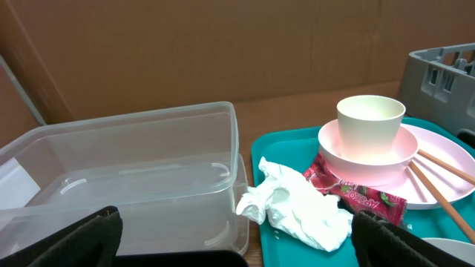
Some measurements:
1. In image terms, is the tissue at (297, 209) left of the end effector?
No
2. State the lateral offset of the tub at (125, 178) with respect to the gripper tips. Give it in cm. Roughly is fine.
Left 18 cm
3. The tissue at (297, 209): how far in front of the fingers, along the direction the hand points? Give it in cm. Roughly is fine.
Approx. 13 cm
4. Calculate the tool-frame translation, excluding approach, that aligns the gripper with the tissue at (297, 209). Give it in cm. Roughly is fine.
Right 6 cm and down 11 cm
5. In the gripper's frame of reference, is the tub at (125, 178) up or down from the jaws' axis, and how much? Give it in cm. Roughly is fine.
Down 16 cm
